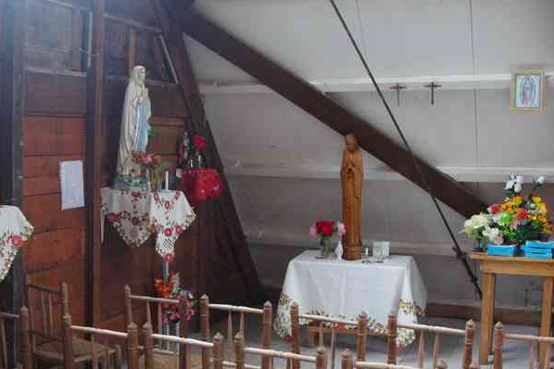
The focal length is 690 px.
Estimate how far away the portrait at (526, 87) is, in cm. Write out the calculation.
Opposite edges: (528, 69), (528, 110)
Actual size: about 28.7 cm
Size in pixels = 110 - 69 = 41 px
Distance = focal length * actual size / size in pixels = 690 * 28.7 / 41 = 483.0 cm
